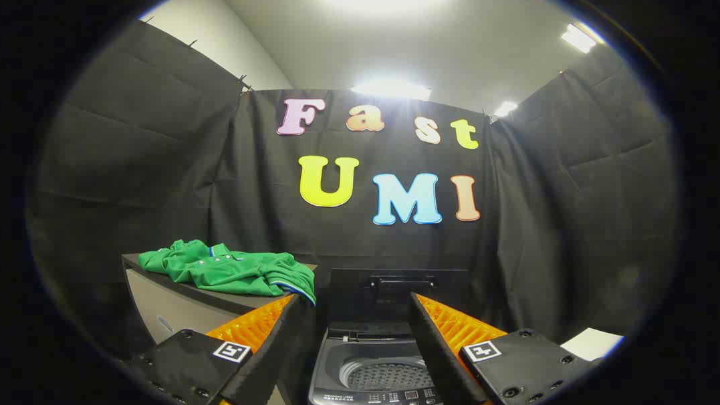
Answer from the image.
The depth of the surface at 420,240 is 43 inches.
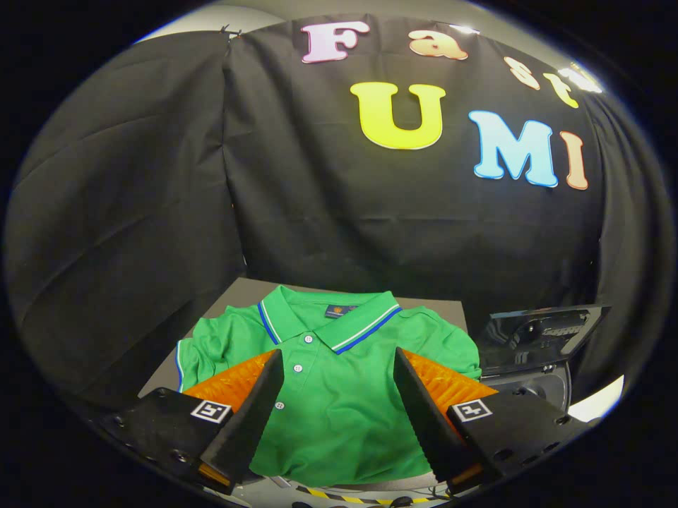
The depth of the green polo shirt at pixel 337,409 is 6 inches.
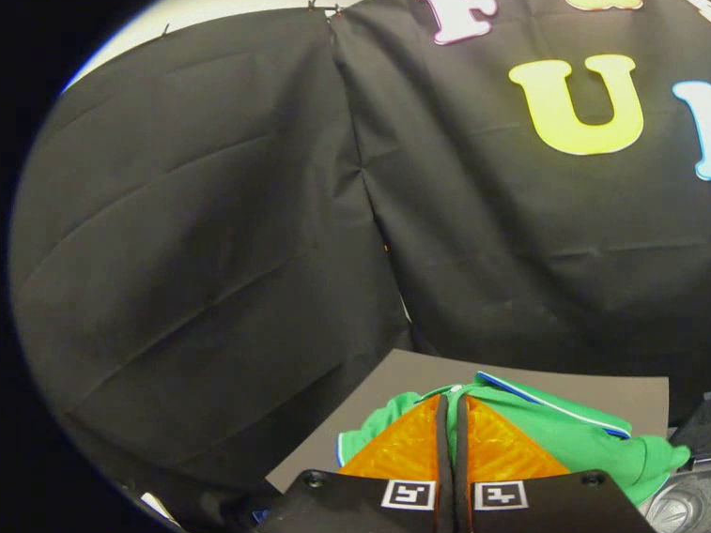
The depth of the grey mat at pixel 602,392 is 8 inches.
